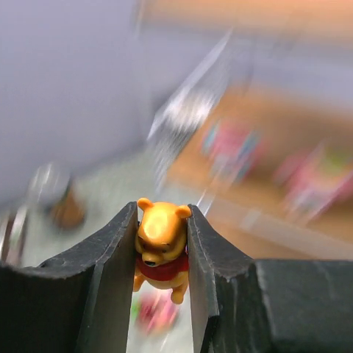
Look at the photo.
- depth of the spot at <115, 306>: 9 cm.
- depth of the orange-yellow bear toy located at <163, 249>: 12 cm.
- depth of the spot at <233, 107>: 39 cm.
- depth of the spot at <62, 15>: 45 cm.
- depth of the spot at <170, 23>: 17 cm.
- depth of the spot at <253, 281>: 4 cm.
